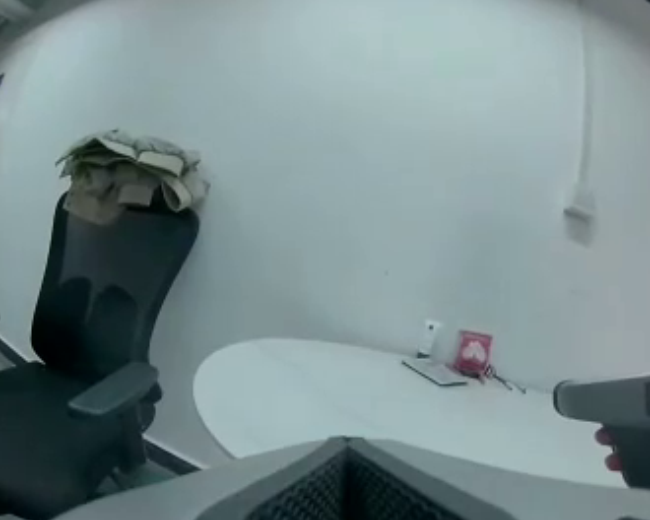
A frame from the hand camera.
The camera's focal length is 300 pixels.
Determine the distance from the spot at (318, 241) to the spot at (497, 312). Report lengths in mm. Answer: ~546 millimeters
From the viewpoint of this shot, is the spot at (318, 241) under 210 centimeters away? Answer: Yep.
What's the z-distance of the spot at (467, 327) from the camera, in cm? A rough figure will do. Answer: It's about 75 centimeters away.
